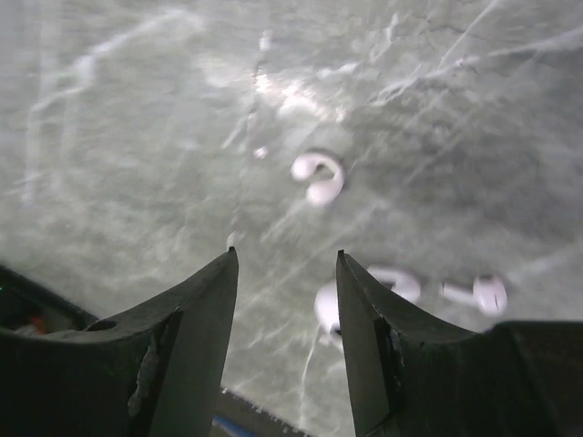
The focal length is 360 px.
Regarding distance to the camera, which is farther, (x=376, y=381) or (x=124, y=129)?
(x=124, y=129)

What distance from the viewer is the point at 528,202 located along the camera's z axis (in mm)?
159

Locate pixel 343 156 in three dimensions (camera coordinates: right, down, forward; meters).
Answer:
(0.023, -0.030, 0.181)

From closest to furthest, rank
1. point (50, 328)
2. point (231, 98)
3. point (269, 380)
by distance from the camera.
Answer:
point (231, 98)
point (269, 380)
point (50, 328)

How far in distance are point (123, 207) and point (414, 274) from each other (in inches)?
8.27

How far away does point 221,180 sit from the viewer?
21.8cm

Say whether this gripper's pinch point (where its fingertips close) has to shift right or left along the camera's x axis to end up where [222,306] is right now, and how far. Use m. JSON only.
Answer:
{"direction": "left", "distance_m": 0.020}

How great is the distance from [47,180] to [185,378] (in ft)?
0.901

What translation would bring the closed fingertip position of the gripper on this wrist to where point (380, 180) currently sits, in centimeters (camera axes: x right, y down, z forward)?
(4.7, -3.6, 3.1)

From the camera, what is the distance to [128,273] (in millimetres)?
308

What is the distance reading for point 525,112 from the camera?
0.142 metres

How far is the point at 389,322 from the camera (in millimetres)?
77

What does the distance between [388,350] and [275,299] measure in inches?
7.76

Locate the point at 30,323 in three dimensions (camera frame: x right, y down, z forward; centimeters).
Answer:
(-30.5, 12.2, 40.4)

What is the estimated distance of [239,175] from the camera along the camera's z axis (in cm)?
21.1

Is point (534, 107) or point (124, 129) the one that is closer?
point (534, 107)

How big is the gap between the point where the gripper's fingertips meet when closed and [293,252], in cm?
7.6

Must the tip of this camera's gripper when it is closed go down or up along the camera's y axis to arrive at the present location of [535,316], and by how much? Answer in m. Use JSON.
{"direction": "down", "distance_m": 0.034}

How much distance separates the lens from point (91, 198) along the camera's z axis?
274 mm

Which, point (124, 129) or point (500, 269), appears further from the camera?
point (124, 129)

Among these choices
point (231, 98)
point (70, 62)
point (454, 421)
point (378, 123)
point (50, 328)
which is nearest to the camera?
point (454, 421)

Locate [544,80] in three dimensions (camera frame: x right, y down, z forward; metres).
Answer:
(0.094, -0.052, 0.135)

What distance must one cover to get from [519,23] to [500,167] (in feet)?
0.184

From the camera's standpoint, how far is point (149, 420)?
0.069 metres

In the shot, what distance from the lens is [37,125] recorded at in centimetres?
25.6

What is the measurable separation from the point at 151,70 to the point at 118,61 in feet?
0.075

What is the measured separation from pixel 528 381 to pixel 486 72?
0.467 ft
